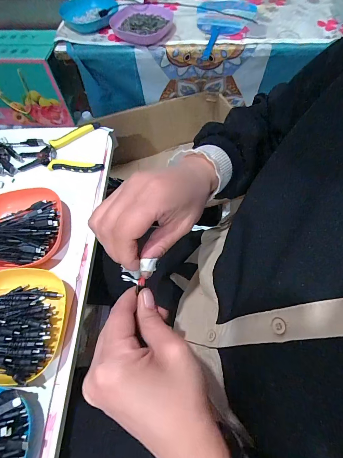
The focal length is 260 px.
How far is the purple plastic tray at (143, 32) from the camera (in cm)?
63.5
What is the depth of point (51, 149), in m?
0.486
